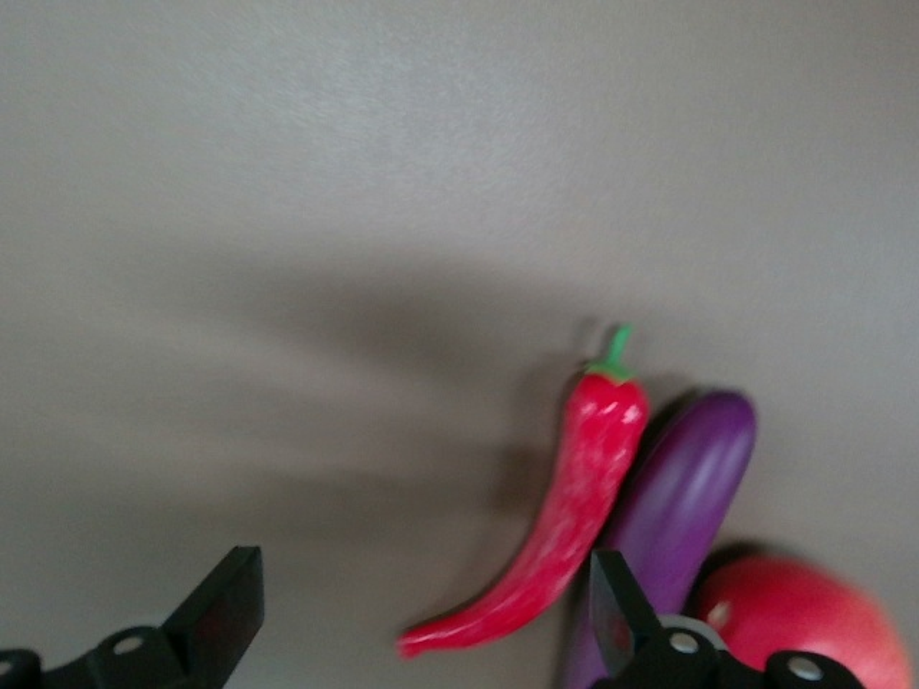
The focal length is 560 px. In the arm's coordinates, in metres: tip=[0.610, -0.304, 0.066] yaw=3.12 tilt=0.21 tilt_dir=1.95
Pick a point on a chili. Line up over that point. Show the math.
Chili: at (575, 504)
Spot straight below the gripper: (424, 450)
Offset right in the picture: about 0.060 m
Offset up in the picture: about -0.019 m
Picture right, in the arm's axes = (cos(yaw), sin(yaw)) = (cos(3.12), sin(3.12)) = (-1.000, 0.022)
Picture up, in the arm's axes = (-sin(yaw), cos(yaw)) = (-0.022, -1.000)
Move = offset right * picture right + offset up * picture up = 0.060 * (-1.000, 0.022) + (-0.019) * (-0.022, -1.000) = (-0.060, 0.020) m
Goal = tip + move = (0.610, -0.304) + (-0.060, 0.020) = (0.550, -0.284) m
Length of the move = sqrt((-0.060)^2 + 0.020^2) = 0.063 m
Lined up before the move (within 0.02 m)? 0.063 >= 0.02, so no
